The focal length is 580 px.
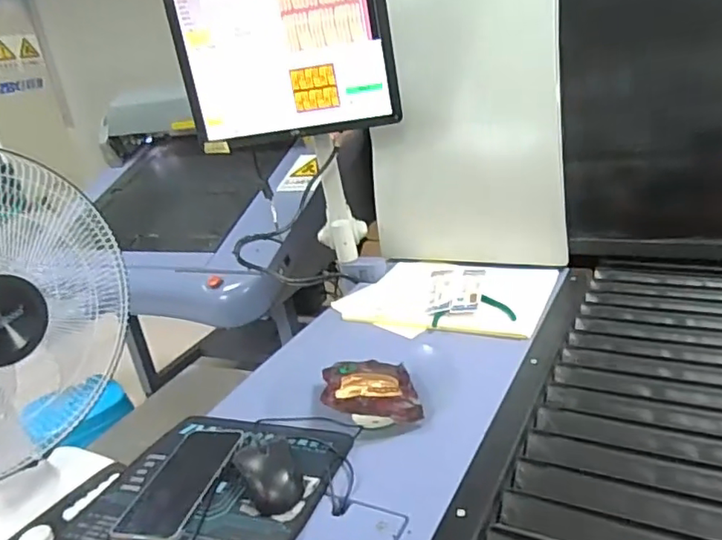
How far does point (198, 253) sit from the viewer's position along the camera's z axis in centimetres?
168.0

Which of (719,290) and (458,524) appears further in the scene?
(719,290)

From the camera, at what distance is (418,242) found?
111.3 cm

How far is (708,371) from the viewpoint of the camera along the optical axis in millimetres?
706

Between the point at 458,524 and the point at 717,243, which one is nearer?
the point at 458,524

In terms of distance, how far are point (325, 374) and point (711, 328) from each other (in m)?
0.54

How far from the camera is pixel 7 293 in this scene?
83.5 cm

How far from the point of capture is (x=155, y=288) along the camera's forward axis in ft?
5.25

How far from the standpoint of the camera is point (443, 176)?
106.1cm

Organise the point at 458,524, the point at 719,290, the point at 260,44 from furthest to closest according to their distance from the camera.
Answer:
the point at 260,44 → the point at 719,290 → the point at 458,524

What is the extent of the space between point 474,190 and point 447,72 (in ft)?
0.72

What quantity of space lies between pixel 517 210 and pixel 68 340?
0.78 metres

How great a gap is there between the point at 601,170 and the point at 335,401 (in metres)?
1.07

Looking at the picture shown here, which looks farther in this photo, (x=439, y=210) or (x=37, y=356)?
(x=439, y=210)

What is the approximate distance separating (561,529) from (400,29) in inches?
34.49

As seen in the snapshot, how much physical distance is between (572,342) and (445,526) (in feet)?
1.20

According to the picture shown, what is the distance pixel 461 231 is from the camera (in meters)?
1.07

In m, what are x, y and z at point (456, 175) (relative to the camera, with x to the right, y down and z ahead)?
(0.176, -0.175, 1.050)

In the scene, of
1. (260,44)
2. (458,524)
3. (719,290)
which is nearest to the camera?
(458,524)

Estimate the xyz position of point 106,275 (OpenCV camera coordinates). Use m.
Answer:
(-0.422, 0.008, 0.985)

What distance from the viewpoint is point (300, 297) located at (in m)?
2.01

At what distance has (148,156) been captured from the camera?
239.3 centimetres

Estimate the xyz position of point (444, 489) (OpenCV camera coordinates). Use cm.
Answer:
(8.4, 21.9, 57.8)
